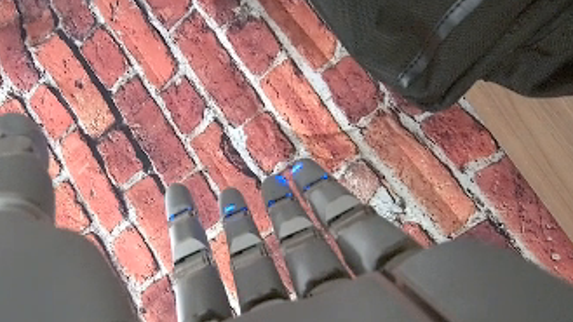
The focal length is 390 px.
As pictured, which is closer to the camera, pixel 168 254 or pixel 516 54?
pixel 516 54

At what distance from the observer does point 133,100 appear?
62.9 centimetres

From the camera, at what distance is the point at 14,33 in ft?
2.188

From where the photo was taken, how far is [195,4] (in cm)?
63.3

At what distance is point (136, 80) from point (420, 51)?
0.511 m

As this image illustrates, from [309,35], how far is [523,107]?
0.927 feet

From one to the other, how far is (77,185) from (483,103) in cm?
60.2

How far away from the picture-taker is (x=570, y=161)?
0.462 m

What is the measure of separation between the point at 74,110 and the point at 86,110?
0.076 ft

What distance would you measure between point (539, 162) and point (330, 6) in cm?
35.7

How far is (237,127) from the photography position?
60.8 cm

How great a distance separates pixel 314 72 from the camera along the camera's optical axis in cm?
60.7

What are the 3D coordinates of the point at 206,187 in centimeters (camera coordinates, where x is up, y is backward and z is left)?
(-3.8, -59.0, 12.6)

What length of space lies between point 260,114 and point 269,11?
0.144 metres

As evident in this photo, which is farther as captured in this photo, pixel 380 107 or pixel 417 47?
pixel 380 107

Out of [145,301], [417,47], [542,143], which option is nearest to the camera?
[417,47]

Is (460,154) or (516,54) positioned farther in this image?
(460,154)

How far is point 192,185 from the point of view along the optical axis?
0.593 m

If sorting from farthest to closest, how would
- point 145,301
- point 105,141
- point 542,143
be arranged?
point 105,141 → point 145,301 → point 542,143

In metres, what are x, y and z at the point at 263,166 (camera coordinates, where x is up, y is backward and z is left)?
(-0.009, -0.590, 0.038)

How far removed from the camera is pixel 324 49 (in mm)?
612

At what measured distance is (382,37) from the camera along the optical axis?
0.263 m

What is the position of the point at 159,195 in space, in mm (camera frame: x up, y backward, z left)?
(-51, -594, 205)
